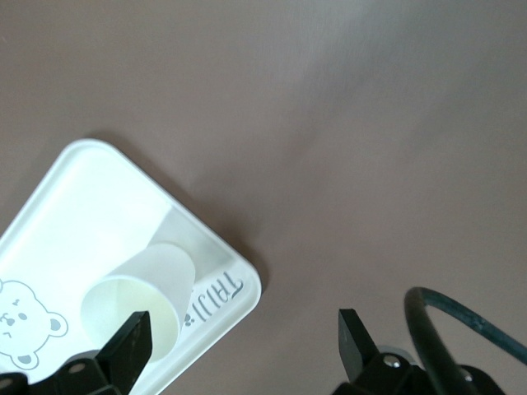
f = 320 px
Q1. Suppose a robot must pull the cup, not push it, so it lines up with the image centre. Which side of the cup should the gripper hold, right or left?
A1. right

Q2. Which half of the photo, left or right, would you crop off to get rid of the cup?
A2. left

